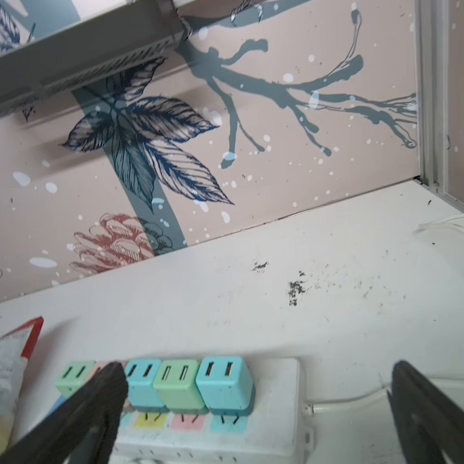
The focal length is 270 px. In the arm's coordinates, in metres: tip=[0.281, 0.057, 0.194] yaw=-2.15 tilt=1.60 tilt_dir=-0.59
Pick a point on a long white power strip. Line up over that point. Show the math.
Long white power strip: pixel (274, 403)
Spot straight below the gripper: below the picture
Offset right in the picture ~ -0.030 m
Offset up in the picture ~ 0.087 m
Picture right, in the arm's axes = (cos(yaw), sin(yaw)) = (cos(-2.15), sin(-2.15)) = (-0.547, -0.837)
Picture up, in the arm's axes = (-sin(yaw), cos(yaw)) = (0.837, -0.547)
Move = offset right * picture right + offset up * picture up = -0.030 * (-0.547, -0.837) + 0.087 * (0.837, -0.547) = (0.089, -0.022) m
New position = tip + move = (0.281, 0.057) + (0.089, -0.022) = (0.370, 0.035) m
Length of the move = sqrt(0.089**2 + (-0.022)**2) = 0.092 m
Lined up to begin with (within 0.02 m)? 0.092 >= 0.02, so no
